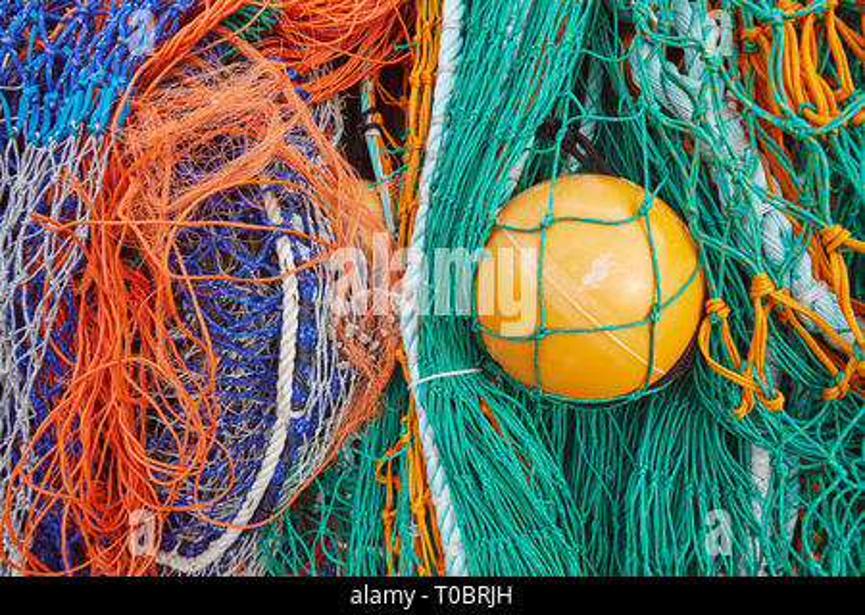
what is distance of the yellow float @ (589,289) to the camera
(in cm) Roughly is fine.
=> 82 centimetres
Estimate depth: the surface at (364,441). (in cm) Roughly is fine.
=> 98 centimetres
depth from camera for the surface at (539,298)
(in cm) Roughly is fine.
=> 83 centimetres
